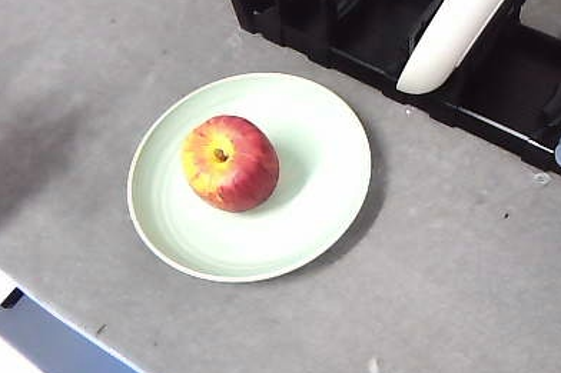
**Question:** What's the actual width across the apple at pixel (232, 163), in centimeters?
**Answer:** 8

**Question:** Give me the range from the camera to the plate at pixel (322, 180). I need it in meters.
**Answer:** 0.54

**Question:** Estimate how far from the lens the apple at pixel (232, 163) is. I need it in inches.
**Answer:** 19

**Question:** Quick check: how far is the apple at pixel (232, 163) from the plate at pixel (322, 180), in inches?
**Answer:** 3

